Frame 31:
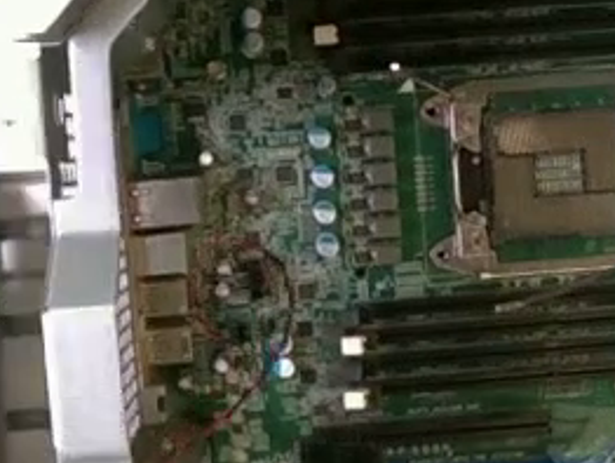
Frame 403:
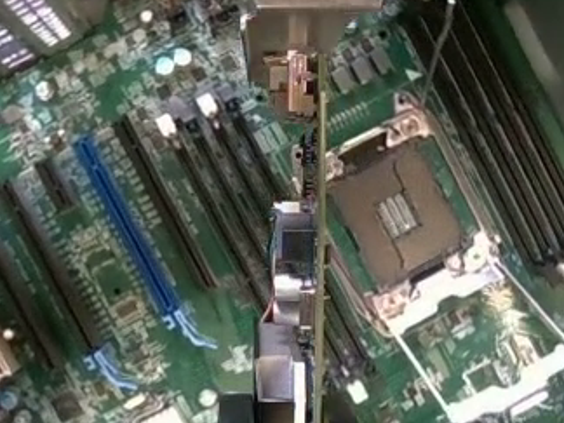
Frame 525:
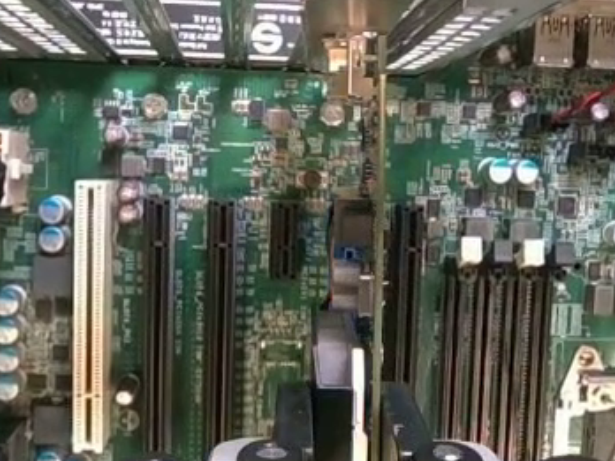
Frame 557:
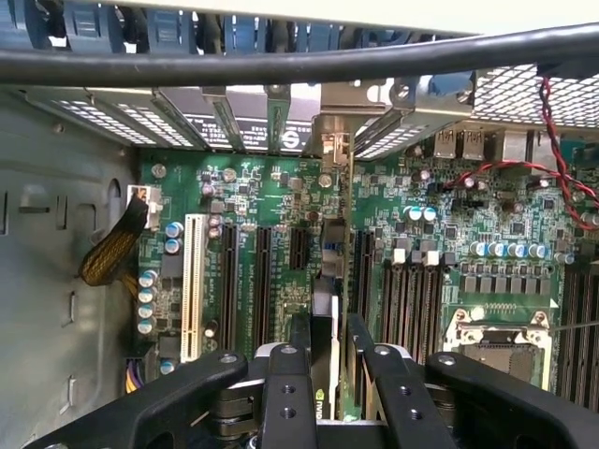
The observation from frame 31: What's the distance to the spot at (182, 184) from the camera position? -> Roughly 32.8 centimeters from the viewpoint.
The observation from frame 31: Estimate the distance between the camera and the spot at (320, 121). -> About 35.7 centimeters from the camera.
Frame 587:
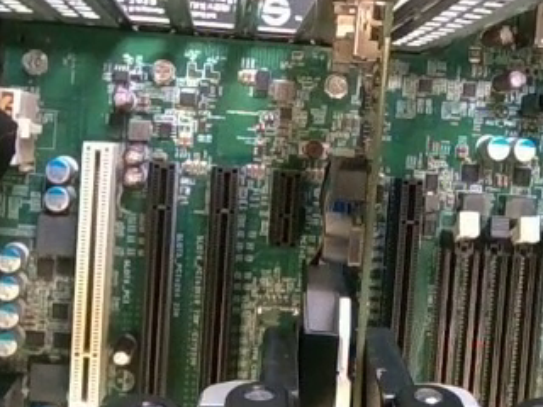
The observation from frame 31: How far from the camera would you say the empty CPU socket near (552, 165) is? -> Approximately 35.9 centimeters.
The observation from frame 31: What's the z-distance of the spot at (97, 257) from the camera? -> The spot at (97, 257) sits about 21.7 centimeters away.
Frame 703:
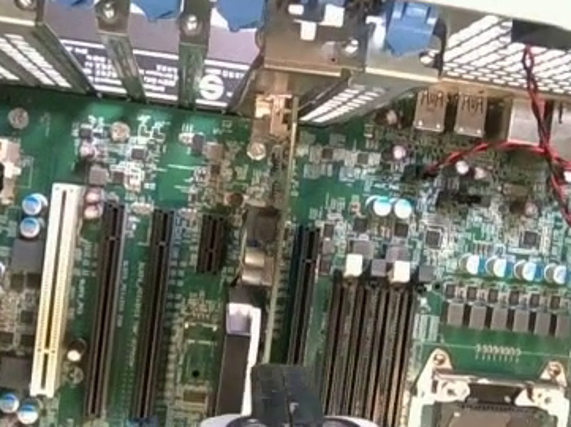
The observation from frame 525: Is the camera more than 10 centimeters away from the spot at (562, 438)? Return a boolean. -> true
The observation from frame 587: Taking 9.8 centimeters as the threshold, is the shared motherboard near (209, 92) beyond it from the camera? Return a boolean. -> true
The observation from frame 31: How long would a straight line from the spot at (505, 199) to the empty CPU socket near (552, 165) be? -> Close to 2.2 centimeters.
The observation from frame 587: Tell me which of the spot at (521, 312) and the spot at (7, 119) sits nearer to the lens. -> The spot at (7, 119) is nearer.
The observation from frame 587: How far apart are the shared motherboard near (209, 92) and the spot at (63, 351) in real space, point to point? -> It comes to 9.9 centimeters.
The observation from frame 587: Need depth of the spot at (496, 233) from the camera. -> Depth: 21.5 centimeters.
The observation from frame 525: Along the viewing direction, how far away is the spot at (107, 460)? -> Close to 23.1 centimeters.
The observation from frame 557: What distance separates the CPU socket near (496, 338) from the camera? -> The CPU socket near (496, 338) sits about 24.0 centimeters away.
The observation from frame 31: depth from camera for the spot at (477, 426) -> The depth is 36.2 centimeters.
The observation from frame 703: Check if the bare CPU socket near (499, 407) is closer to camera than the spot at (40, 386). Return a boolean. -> false
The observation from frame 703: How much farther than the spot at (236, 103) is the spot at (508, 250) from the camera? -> By about 4.6 centimeters.
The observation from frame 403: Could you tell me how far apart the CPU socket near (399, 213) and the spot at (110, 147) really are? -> About 14.0 centimeters apart.
